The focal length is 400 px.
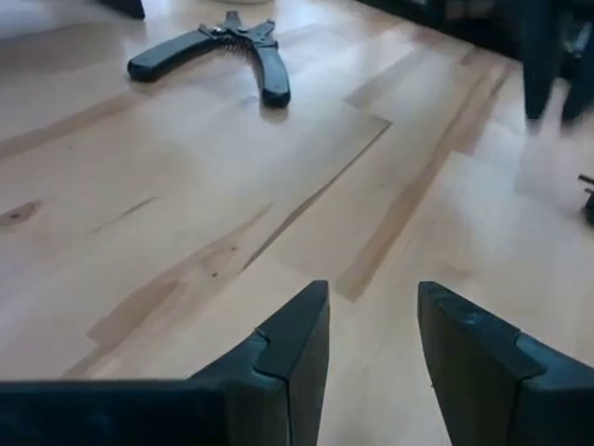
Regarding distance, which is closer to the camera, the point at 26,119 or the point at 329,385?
the point at 329,385

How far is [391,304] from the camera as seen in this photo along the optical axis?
155 mm

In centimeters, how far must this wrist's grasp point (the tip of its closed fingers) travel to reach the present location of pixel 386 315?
4.7

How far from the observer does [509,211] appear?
0.702 feet

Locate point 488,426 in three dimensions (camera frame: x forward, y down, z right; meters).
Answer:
(0.064, 0.035, 0.032)

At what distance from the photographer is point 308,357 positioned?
0.069 m

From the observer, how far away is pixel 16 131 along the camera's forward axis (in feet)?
0.662

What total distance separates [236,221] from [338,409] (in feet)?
0.293

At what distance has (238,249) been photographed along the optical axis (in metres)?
0.166

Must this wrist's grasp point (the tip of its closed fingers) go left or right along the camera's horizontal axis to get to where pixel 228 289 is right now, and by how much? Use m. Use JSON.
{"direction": "left", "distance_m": 0.046}

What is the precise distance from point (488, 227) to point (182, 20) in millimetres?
301

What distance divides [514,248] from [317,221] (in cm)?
10.0

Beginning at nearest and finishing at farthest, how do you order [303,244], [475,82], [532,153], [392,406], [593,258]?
[392,406] < [303,244] < [593,258] < [532,153] < [475,82]

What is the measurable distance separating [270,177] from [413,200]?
7.6cm

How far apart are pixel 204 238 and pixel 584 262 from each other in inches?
7.38

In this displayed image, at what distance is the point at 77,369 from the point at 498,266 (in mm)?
169

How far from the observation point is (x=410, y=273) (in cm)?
16.8

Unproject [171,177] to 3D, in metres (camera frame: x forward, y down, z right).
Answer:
(0.194, -0.021, -0.058)

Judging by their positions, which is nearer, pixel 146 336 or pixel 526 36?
pixel 146 336

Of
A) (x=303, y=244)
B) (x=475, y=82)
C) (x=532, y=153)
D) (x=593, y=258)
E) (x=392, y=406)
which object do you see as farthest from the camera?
(x=475, y=82)

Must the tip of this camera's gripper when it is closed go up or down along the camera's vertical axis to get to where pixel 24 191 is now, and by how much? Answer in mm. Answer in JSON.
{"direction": "up", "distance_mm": 33}

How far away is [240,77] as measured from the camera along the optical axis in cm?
28.7

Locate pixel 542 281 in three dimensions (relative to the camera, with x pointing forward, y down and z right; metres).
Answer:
(0.176, 0.028, 0.115)

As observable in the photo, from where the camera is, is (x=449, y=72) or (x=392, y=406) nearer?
(x=392, y=406)

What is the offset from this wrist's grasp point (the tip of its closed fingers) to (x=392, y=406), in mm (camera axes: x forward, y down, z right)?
(16, 38, 9)

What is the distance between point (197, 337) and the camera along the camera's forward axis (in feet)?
0.440

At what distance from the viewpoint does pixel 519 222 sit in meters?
0.208
